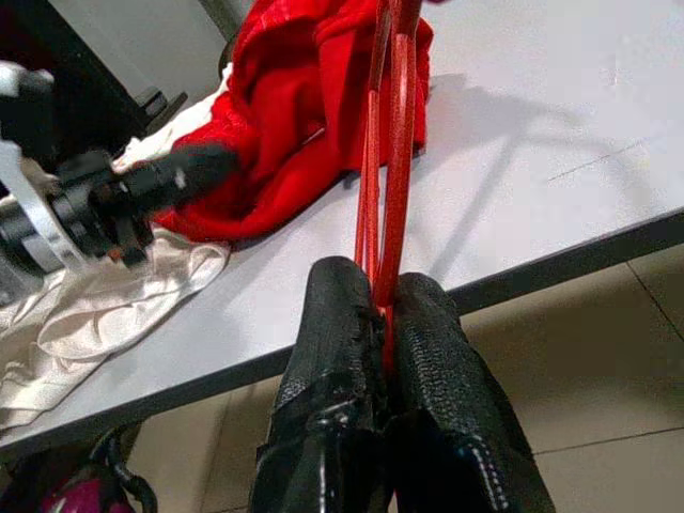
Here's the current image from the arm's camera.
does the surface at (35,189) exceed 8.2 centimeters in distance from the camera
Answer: yes
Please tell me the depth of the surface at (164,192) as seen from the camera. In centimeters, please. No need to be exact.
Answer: 24 centimeters
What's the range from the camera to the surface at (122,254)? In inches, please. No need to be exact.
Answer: 9 inches
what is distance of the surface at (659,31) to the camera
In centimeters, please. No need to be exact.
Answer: 24 centimeters
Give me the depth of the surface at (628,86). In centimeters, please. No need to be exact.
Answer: 22 centimeters
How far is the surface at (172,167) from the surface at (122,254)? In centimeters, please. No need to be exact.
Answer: 6 centimeters
